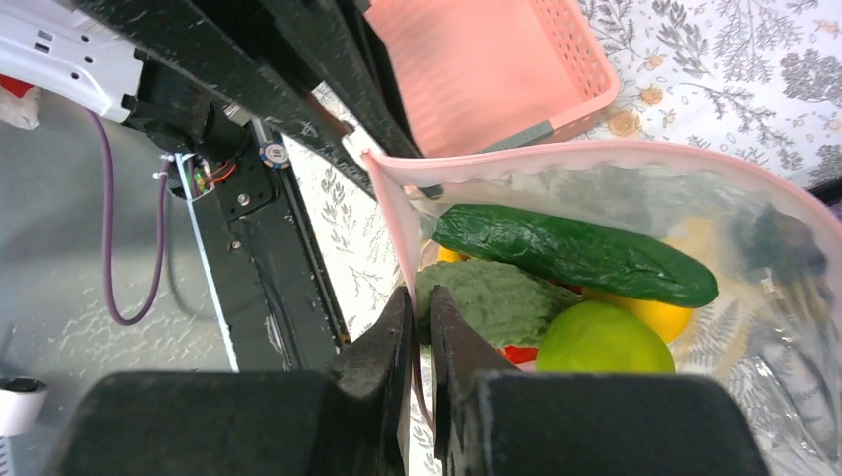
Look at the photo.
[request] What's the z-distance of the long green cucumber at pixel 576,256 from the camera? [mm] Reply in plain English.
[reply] Around 171 mm.
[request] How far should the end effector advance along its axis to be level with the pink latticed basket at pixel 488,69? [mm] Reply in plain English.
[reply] Around 369 mm to go.
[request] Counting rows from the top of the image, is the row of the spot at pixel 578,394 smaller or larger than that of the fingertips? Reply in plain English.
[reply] The row number is larger for the spot at pixel 578,394.
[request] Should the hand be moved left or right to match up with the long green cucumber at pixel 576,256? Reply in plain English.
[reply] From what I can see, right.
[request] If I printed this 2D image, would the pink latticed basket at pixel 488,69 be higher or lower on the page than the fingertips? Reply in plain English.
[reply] In the 2D image, the pink latticed basket at pixel 488,69 appears higher than the fingertips.
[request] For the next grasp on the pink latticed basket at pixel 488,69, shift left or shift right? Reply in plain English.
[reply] right
